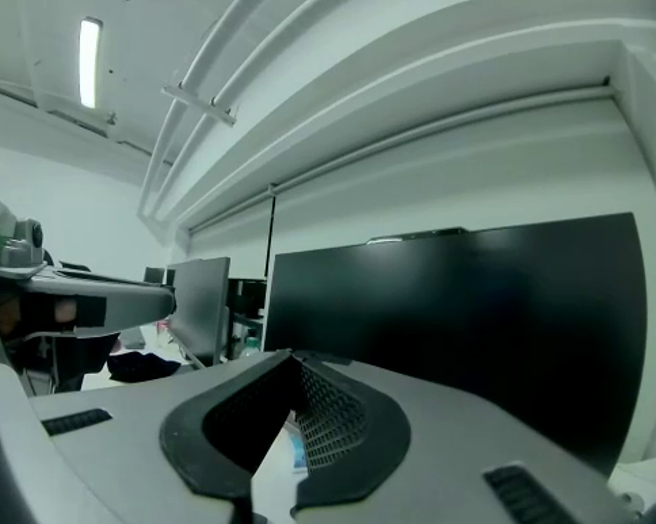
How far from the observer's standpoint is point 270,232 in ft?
3.945

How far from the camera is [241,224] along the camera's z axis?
4.799ft

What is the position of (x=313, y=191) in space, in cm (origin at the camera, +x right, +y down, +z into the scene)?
(-6.8, -36.5, 102.2)

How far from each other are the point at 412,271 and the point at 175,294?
35.52 inches

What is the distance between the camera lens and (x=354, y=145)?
2.784 ft

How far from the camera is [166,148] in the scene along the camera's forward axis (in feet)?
3.369

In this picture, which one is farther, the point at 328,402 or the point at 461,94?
the point at 461,94

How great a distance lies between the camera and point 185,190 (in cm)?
169.3

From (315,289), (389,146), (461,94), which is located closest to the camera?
(315,289)

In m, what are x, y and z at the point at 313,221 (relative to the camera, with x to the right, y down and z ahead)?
(-0.068, -0.200, 0.994)

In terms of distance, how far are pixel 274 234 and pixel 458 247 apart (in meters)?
1.076

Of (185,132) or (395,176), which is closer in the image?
(395,176)

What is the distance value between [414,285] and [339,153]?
2.834 feet

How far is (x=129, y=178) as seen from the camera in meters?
2.168

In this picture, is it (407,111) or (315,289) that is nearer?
(315,289)

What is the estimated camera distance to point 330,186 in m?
0.961

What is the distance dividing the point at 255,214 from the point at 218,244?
607 millimetres

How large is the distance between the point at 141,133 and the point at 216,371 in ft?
13.102

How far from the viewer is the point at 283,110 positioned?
843 mm

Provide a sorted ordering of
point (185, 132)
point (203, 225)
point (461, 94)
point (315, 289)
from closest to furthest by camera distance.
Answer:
1. point (315, 289)
2. point (461, 94)
3. point (203, 225)
4. point (185, 132)

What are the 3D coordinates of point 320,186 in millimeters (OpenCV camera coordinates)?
(-31, -384, 999)

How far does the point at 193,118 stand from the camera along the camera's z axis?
1989 millimetres

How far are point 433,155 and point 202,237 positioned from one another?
2.213 meters
